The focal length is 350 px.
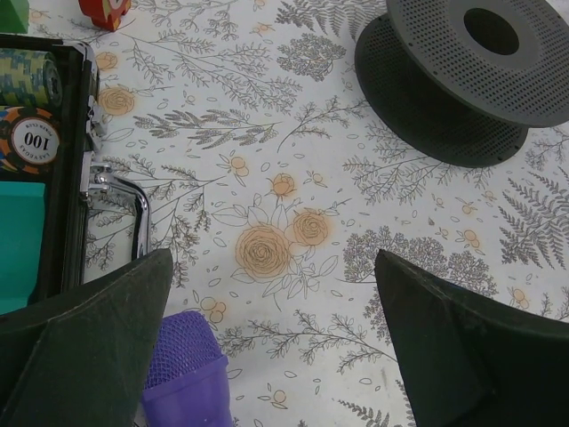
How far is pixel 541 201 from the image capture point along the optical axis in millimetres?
327

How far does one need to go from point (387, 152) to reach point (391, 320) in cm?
20.5

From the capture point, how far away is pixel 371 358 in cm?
23.5

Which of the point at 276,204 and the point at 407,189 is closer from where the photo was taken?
the point at 276,204

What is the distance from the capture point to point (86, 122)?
214 mm

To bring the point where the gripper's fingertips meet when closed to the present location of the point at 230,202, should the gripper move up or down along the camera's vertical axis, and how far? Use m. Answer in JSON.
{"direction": "up", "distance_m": 0.028}

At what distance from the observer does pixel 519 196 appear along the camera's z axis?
323mm

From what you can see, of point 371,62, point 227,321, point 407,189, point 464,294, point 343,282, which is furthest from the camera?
point 371,62

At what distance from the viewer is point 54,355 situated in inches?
2.80

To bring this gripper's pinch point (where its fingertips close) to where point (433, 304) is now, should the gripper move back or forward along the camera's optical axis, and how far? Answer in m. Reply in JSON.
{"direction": "back", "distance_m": 0.053}

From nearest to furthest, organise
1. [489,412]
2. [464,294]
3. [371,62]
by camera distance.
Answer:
[489,412]
[464,294]
[371,62]

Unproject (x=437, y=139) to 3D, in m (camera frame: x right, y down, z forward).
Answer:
(0.149, -0.072, 0.322)

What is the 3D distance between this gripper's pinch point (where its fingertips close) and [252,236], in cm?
10.0

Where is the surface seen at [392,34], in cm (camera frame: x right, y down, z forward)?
(11.9, -18.9, 35.9)

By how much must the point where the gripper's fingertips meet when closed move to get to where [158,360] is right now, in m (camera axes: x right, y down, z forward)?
(-0.056, 0.051, 0.017)

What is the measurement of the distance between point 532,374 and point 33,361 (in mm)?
90

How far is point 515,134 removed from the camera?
0.35m

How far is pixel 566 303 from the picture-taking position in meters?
0.29

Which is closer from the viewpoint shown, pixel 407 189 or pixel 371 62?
pixel 407 189

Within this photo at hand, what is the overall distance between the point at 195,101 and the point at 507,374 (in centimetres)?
27.0

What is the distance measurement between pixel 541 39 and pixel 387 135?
0.534 ft

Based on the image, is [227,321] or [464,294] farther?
[227,321]

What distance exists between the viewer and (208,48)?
0.997 feet

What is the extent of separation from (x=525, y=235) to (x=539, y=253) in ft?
0.06

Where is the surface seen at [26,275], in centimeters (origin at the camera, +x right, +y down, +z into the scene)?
(-12.8, 3.0, 17.6)

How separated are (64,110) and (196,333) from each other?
0.16m

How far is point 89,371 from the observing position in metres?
0.08
